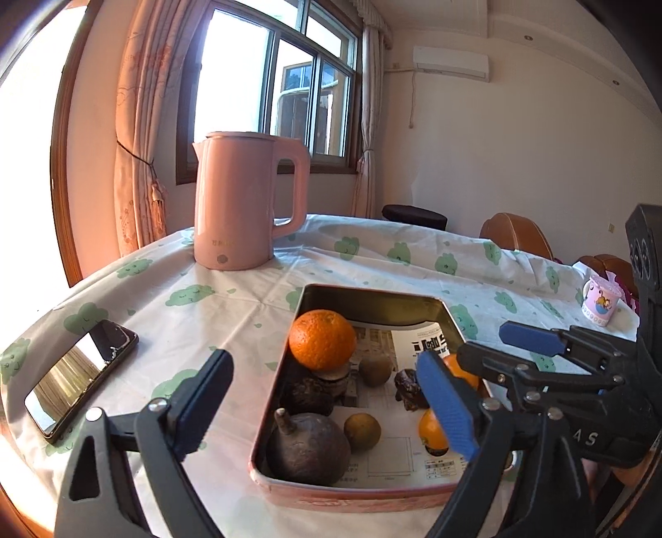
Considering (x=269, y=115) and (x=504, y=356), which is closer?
(x=504, y=356)

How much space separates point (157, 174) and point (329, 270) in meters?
0.858

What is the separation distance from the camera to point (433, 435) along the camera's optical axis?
13.5 centimetres

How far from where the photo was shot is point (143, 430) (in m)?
0.052

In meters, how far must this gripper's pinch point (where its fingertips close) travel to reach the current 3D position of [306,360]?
0.036

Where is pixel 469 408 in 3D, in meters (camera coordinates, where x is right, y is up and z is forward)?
(0.048, -0.041, 0.066)

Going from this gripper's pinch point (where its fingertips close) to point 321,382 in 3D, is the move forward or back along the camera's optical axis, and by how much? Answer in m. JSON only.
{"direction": "forward", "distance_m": 0.040}

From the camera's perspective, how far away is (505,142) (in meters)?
1.692

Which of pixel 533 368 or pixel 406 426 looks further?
pixel 406 426

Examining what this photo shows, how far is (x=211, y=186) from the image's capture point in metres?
0.328

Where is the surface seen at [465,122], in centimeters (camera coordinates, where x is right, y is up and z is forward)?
(139.9, 158.5, 182.8)

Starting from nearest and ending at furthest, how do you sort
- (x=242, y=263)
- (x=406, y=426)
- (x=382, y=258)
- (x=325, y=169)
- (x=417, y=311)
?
(x=406, y=426) → (x=417, y=311) → (x=242, y=263) → (x=382, y=258) → (x=325, y=169)

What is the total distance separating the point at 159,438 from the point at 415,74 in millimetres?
3014

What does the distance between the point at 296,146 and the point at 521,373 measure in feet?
1.303

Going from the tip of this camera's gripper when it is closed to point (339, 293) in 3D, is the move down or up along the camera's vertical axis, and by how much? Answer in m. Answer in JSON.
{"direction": "up", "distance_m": 0.024}

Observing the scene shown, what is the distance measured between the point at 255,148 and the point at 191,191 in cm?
83.8

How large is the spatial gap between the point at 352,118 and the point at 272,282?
2.302 meters

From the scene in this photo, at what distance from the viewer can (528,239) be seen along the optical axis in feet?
3.569

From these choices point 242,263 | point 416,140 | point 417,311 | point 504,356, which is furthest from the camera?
point 416,140

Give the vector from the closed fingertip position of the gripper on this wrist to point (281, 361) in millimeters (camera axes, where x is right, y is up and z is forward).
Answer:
(-27, -16, 27)

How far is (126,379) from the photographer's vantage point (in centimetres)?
16.6

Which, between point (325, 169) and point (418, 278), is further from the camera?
point (325, 169)

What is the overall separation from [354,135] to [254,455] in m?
2.524

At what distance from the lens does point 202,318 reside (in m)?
0.261

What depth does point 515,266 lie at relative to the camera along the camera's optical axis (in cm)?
40.8

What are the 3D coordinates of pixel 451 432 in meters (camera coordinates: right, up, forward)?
(0.045, -0.052, 0.069)

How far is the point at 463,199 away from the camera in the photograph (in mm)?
2164
